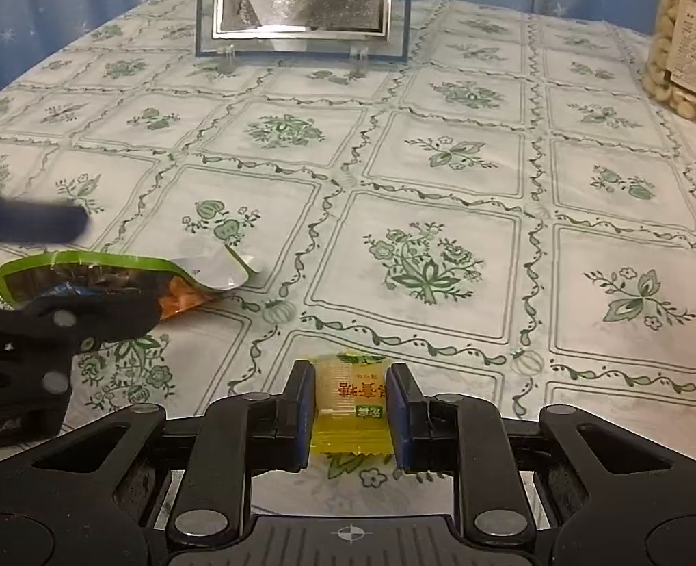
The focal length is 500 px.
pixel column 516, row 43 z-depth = 41.3 centimeters
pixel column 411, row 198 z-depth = 25.3 centimeters
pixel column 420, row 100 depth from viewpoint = 32.7 centimeters
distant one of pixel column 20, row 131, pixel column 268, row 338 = pixel column 20, row 131
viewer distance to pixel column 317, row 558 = 5.3 centimeters
